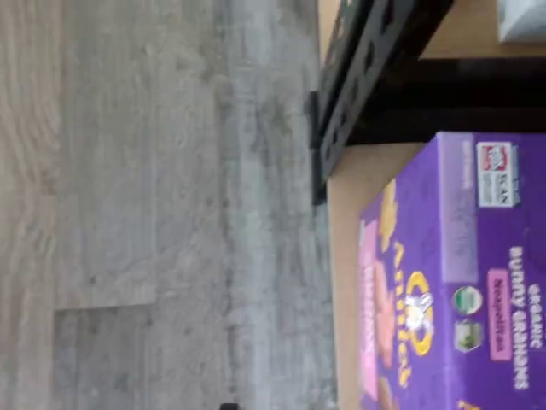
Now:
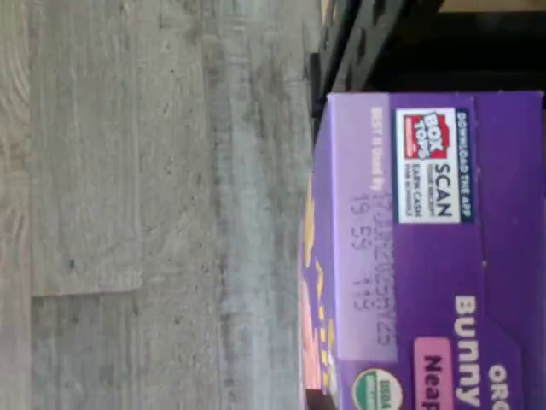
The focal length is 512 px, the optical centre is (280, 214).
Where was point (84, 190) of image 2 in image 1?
[105, 212]
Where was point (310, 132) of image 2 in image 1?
[309, 161]
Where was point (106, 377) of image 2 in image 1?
[121, 383]
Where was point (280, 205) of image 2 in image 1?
[282, 227]
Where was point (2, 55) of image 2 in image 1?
[36, 91]
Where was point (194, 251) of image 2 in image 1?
[204, 268]
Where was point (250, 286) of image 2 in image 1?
[254, 300]
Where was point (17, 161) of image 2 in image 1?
[46, 187]
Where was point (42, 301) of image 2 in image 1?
[64, 314]
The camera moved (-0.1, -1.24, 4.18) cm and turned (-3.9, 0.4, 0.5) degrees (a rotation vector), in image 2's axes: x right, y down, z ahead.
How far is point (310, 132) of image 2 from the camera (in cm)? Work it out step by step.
In image 1: (309, 161)
Lens distortion: small
With the camera's turn undone = (309, 161) rotated by (3.9, -0.4, -0.5) degrees = (305, 125)
Parallax in y = 125 - 132 = -7 px, too small to triangulate
Estimated depth ~ 42.7 cm
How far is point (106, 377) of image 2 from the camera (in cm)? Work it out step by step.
In image 1: (121, 383)
Lens distortion: small
With the camera's turn undone = (121, 383) rotated by (3.9, -0.4, -0.5) degrees = (122, 347)
Parallax in y = 347 - 377 = -30 px
Pixels from centre = 347 - 214 = 133 px
Depth = (focal length * move down - pixels from centre * move ahead) / parallax = (512 * (-1.24) - 133 * 4.18) / (-30) = (-634.88 - 555.94) / (-30) = -1190.82 / (-30) = 39.7 cm
